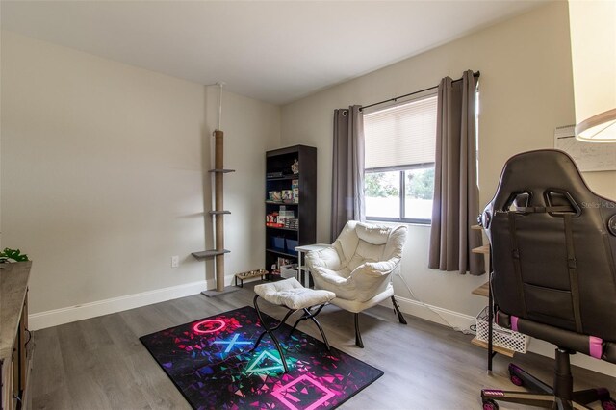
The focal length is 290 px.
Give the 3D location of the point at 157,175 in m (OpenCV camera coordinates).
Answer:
(-1.69, -0.33, 3.25)

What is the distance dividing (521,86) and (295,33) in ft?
6.05

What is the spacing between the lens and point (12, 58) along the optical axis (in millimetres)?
2463

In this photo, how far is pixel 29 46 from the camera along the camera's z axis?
254cm

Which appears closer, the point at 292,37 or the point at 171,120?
the point at 292,37

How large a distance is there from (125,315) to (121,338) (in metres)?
0.55

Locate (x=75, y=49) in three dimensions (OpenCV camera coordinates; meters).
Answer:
(-2.20, -1.47, 2.75)

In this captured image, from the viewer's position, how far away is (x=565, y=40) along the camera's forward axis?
6.56 feet

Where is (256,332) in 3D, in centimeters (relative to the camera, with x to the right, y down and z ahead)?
(-44, 109, 248)

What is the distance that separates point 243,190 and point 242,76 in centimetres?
145

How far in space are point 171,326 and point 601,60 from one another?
3.07m

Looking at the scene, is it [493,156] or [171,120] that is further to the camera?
[171,120]

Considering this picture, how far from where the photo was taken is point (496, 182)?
92.3 inches

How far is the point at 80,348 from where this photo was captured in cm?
222

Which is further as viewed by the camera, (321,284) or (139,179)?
(139,179)

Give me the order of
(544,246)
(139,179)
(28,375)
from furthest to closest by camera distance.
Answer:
(139,179), (28,375), (544,246)

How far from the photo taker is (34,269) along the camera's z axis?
2.56 meters

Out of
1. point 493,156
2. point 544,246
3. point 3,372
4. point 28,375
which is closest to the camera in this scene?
point 3,372

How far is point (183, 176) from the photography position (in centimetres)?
345

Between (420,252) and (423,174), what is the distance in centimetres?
76

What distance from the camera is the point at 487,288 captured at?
215cm

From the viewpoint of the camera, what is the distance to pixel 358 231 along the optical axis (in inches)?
116

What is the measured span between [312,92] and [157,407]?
358cm
